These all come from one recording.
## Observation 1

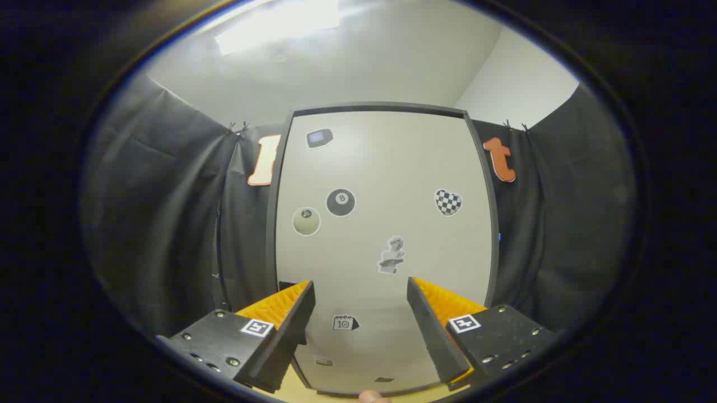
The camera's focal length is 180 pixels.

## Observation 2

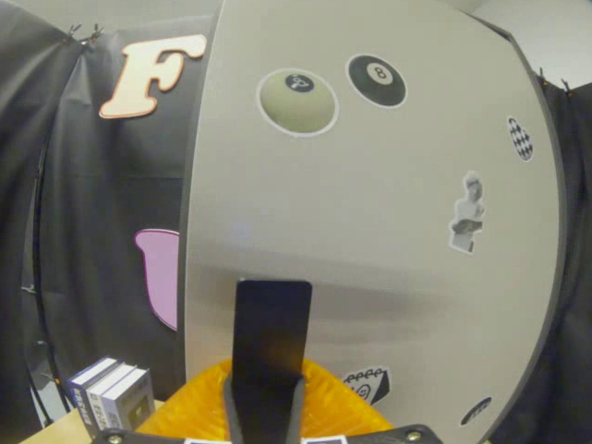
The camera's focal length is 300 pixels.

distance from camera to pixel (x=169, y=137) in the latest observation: 61.7 centimeters
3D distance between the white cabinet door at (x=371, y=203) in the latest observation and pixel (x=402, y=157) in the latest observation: 3.8 centimeters
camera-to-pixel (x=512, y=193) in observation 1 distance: 74.5 centimeters
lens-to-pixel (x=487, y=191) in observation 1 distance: 25.9 centimeters
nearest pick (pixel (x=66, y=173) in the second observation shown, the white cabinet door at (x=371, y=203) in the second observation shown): the white cabinet door at (x=371, y=203) in the second observation shown
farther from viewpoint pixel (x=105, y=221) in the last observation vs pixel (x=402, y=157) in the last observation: pixel (x=105, y=221) in the last observation
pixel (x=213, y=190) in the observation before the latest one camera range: 68.1 centimeters
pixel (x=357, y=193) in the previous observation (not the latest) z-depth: 27.0 centimeters
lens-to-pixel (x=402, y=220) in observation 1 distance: 25.8 centimeters
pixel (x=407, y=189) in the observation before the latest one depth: 26.8 centimeters
